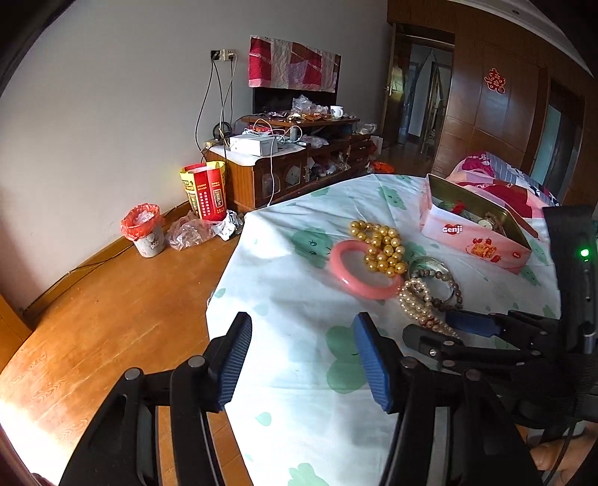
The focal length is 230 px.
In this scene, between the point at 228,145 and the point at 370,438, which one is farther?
the point at 228,145

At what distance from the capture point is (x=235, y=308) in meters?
0.185

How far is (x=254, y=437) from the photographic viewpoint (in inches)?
4.66

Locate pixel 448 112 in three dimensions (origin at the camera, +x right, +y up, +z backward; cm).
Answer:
(189.6, 188.2, -207.1)

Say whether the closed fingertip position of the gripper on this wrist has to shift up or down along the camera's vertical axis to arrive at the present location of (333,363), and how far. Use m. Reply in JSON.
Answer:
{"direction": "down", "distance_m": 0.036}

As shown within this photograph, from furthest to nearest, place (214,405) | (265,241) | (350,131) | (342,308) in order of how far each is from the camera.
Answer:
(350,131)
(265,241)
(342,308)
(214,405)

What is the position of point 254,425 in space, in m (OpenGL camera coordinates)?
(-0.032, -0.113, -0.122)

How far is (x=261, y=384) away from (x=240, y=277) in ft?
0.340

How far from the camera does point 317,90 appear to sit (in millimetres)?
1427

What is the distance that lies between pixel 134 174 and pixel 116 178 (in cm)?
11.4

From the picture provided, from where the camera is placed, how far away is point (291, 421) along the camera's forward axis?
0.385ft

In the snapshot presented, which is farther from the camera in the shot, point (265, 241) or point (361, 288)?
point (265, 241)

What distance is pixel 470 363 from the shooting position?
0.082 metres

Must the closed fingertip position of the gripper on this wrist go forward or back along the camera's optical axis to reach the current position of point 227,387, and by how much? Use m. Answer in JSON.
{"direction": "back", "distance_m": 0.059}

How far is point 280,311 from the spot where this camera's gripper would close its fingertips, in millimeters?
45

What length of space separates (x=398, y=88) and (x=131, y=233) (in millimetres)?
3714

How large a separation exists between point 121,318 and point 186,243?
51.4 centimetres

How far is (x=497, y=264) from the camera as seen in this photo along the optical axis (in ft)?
0.830

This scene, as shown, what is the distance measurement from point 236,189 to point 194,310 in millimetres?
726

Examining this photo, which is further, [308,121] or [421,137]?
[421,137]

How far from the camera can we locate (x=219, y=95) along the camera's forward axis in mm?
1077

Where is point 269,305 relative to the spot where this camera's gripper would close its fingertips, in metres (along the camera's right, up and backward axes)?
(-0.025, -0.003, -0.047)

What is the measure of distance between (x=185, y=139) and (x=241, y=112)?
1.370 ft

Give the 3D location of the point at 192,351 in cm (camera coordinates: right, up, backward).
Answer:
(-40.4, -34.5, -73.4)

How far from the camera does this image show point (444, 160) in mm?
2478

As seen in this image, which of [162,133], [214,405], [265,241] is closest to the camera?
[214,405]

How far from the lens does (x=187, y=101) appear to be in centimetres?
96.4
